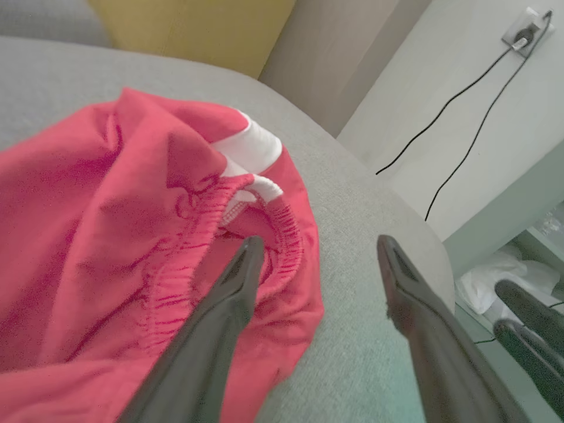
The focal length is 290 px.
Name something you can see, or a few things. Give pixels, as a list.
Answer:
- garment (90, 235)
- wall socket (524, 33)

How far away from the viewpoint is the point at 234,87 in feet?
1.44

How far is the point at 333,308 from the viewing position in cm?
20.1

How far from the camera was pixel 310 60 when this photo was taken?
2.145 ft

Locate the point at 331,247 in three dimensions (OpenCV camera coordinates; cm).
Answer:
(4.5, 3.2, 25.6)

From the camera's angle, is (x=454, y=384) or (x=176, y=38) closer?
(x=454, y=384)

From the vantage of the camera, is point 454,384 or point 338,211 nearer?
point 454,384

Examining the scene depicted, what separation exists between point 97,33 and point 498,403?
0.62 metres

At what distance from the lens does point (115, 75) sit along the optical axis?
0.29m

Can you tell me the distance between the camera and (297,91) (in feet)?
2.27

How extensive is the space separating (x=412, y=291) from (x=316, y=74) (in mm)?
683

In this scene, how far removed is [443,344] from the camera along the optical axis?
2.26 inches

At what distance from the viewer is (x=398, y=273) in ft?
0.26

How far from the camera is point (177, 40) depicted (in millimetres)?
532

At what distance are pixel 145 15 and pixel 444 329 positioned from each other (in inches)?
22.99

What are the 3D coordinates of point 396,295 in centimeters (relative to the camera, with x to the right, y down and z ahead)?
(3.2, 2.4, 7.6)
